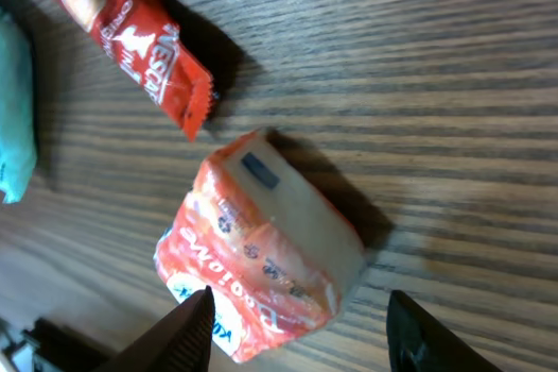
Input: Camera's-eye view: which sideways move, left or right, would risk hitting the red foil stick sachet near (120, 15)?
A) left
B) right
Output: A) left
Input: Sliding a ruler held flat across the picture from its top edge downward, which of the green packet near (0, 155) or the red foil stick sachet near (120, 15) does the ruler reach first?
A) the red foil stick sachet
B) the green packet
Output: A) the red foil stick sachet
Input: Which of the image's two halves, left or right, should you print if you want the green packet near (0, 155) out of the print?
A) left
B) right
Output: B) right
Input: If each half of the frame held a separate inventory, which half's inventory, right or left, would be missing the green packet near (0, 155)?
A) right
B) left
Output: A) right
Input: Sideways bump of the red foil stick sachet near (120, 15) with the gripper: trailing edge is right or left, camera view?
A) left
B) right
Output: B) right
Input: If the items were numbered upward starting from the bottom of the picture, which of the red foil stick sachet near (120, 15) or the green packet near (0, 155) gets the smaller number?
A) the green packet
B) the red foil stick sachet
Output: A) the green packet
